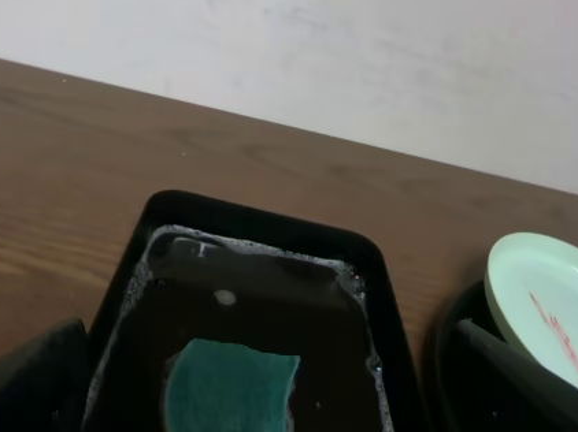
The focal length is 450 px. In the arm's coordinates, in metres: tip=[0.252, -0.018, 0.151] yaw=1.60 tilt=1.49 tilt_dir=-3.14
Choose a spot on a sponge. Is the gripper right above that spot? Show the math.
Sponge: at (230, 388)
Where the gripper would land: below the picture
Gap right in the picture: about 0.022 m
Gap up in the picture: about 0.093 m
Picture right, in the arm's axes = (cos(yaw), sin(yaw)) = (cos(1.60), sin(1.60)) = (-0.029, 1.000)
Picture up, in the arm's axes = (-sin(yaw), cos(yaw)) = (-1.000, -0.029)
Move = gap right * picture right + gap up * picture up = 0.022 * (-0.029, 1.000) + 0.093 * (-1.000, -0.029) = (-0.094, 0.019) m
Target = tip + move = (0.252, -0.018) + (-0.094, 0.019) = (0.158, 0.001) m
Length of the move = sqrt((-0.094)^2 + 0.019^2) = 0.096 m
Lined up (within 0.02 m)? 0.096 >= 0.02, so no
